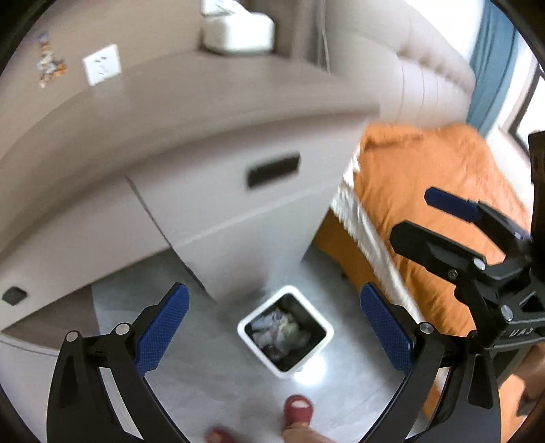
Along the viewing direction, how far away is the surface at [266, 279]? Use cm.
About 74.5 centimetres.
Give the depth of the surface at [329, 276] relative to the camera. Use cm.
I'd say 94.0 centimetres.
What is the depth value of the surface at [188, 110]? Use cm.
Depth: 16.7 centimetres.
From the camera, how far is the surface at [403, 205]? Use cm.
Depth: 50.0 centimetres.
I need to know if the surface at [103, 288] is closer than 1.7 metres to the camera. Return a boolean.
true
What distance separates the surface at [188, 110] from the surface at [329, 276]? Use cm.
~91.2 centimetres
